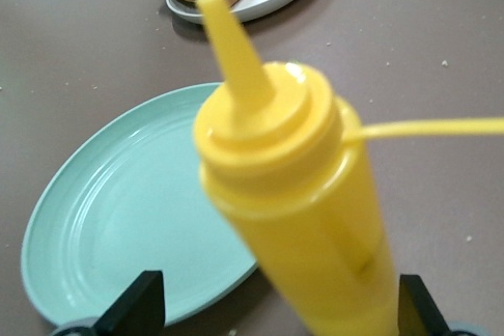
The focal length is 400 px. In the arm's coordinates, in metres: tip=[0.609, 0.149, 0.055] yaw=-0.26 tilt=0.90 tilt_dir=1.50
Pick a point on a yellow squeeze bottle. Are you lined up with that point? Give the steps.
Yellow squeeze bottle: at (294, 187)
Where the gripper would land if lowered vertically: (285, 282)
Error right in the picture ≈ 0.027 m
Error up in the picture ≈ -0.015 m (measured parallel to the ground, though from here the point appears above the landing spot)
Picture right, in the arm's axes = (cos(yaw), sin(yaw)) = (cos(-0.26), sin(-0.26)) = (0.966, -0.257)
Picture up, in the arm's axes = (-sin(yaw), cos(yaw)) = (0.257, 0.966)
Move = error right × picture right + error up × picture up = 0.027 × (0.966, -0.257) + (-0.015) × (0.257, 0.966) = (0.022, -0.021) m
Goal = tip + move = (0.609, 0.149) + (0.022, -0.021) = (0.631, 0.128) m
Distance to move = √(0.022² + (-0.021)²) = 0.030 m
Lined up (within 0.02 m)? 0.030 ≥ 0.02, so no
